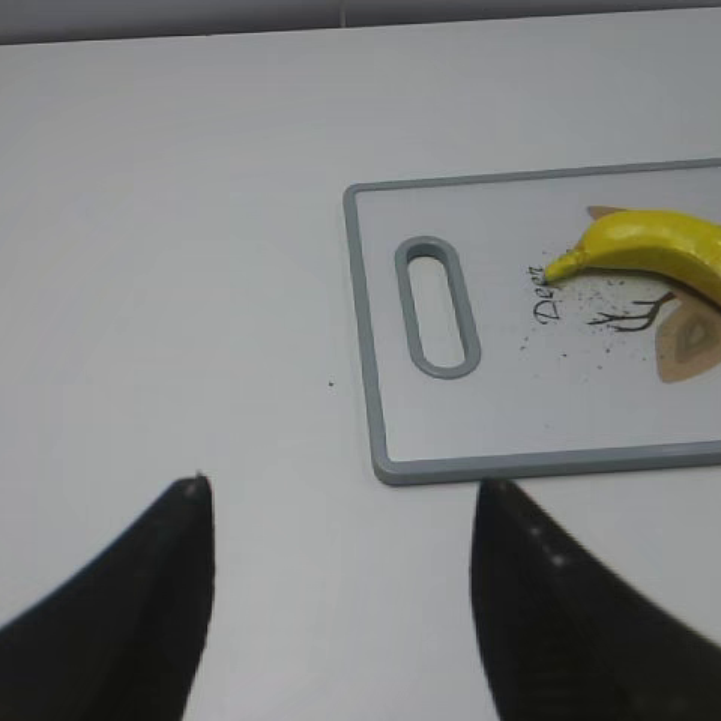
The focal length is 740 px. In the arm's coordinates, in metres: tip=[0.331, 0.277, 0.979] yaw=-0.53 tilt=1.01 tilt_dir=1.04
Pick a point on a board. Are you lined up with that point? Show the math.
Board: at (371, 332)
Where the gripper would land if lowered straight down: below the picture
Error right in the picture ≈ 0.023 m
Error up in the picture ≈ 0.216 m
Picture right, in the arm's axes = (cos(yaw), sin(yaw)) = (cos(-0.53), sin(-0.53)) = (0.863, -0.506)
Picture up, in the arm's axes = (-sin(yaw), cos(yaw)) = (0.506, 0.863)
Move = error right × picture right + error up × picture up = 0.023 × (0.863, -0.506) + 0.216 × (0.506, 0.863) = (0.129, 0.175) m
Goal = tip + move = (0.331, 0.277) + (0.129, 0.175) = (0.460, 0.452) m
Length of the move = √(0.129² + 0.175²) = 0.217 m
Lined up (within 0.02 m)? 0.217 ≥ 0.02, so no
